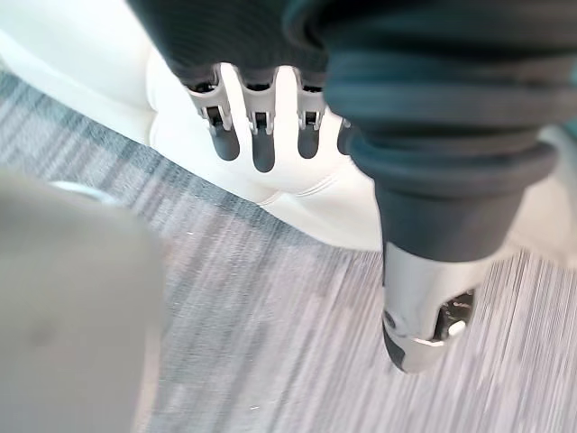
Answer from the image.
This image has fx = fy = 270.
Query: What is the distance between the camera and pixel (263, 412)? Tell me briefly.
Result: I'd say 23.2in.
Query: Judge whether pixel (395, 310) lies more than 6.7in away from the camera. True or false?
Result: False.
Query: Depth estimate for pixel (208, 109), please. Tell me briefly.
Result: 5.8in, roughly.
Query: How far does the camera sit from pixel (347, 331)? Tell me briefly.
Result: Its depth is about 27.8in.
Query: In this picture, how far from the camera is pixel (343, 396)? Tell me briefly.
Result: Somewhere near 27.5in.
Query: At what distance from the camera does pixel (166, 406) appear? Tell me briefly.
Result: I'd estimate 19.1in.
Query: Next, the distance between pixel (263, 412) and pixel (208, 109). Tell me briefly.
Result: Roughly 25.3in.
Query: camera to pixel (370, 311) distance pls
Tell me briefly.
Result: Somewhere near 29.4in.
